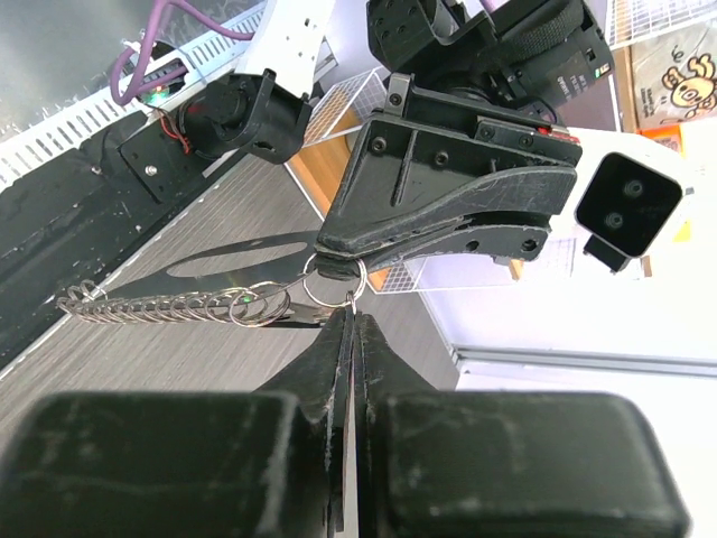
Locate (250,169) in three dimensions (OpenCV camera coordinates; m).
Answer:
(-0.143, -0.128, 0.570)

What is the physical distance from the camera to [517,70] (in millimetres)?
254

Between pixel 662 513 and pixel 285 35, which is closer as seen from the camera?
pixel 662 513

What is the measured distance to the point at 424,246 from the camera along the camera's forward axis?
0.609 ft

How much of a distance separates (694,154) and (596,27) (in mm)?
401

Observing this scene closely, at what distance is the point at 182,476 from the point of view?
3.1 centimetres

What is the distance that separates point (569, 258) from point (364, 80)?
1.323 ft

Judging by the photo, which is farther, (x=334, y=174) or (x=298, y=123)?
(x=334, y=174)

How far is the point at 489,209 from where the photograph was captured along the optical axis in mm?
197

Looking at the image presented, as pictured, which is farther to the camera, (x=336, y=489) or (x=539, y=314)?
(x=539, y=314)

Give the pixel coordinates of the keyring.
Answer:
[168,303]

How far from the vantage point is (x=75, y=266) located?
1.305 ft

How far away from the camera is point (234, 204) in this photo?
547 millimetres

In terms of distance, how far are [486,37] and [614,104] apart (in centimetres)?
21.8

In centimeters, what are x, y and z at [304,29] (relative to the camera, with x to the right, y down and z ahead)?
(-5.4, -23.0, 42.0)

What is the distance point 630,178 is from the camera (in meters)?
0.207

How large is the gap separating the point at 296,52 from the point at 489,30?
0.737ft

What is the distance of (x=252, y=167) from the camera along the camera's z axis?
0.573 m
